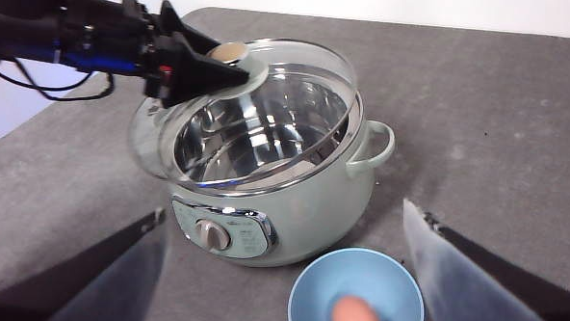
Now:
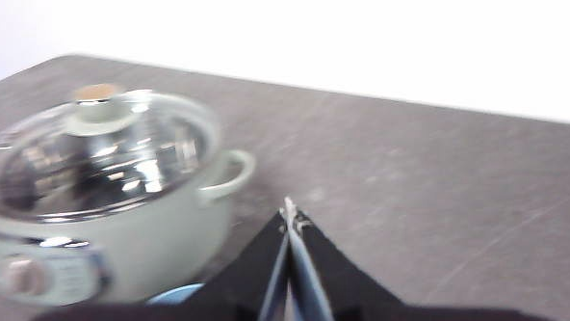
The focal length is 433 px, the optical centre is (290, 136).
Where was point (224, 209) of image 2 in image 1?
[368, 174]
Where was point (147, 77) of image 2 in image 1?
[275, 27]
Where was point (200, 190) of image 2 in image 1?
[349, 164]
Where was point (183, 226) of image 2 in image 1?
[336, 195]
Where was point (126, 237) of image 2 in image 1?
[289, 207]
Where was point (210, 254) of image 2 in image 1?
[357, 216]
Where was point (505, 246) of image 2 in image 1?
out of view
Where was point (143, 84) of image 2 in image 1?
[272, 35]
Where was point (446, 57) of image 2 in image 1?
out of view
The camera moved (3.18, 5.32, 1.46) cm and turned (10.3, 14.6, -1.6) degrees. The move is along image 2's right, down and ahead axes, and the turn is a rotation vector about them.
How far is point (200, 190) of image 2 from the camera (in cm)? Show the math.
Match in image 1: (349, 164)
Lens distortion: small
Corrected for the turn = (349, 164) rotated by (-10.3, -14.6, 1.6) degrees = (236, 244)
Shift in y = 244 − 190 = 54 px
Pixels from centre = 244 − 136 = 108 px
Depth = (focal length × move down − pixels from centre × move ahead) ÷ shift = (433 × 5.32 − 108 × 1.46) ÷ 54 = (2303.56 − 157.68) ÷ 54 = 2145.88 ÷ 54 = 39.7 cm
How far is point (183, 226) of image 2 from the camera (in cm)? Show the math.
Match in image 1: (336, 195)
Lens distortion: small
Corrected for the turn = (336, 195) rotated by (-10.3, -14.6, 1.6) degrees = (221, 278)
Shift in y = 278 − 226 = 52 px
Pixels from centre = 278 − 136 = 142 px
Depth = (focal length × move down − pixels from centre × move ahead) ÷ shift = (433 × 5.32 − 142 × 1.46) ÷ 52 = (2303.56 − 207.32) ÷ 52 = 2096.24 ÷ 52 = 40.3 cm
